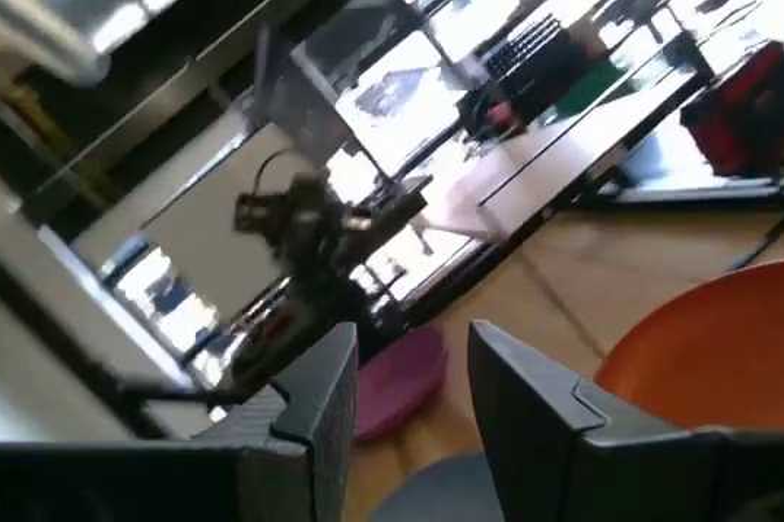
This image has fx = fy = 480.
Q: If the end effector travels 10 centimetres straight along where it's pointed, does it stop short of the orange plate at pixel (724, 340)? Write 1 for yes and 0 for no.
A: 1
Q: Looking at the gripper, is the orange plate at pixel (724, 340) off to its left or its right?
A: right
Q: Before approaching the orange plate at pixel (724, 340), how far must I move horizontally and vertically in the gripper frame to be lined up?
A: right by 23.4 centimetres, then down by 10.9 centimetres
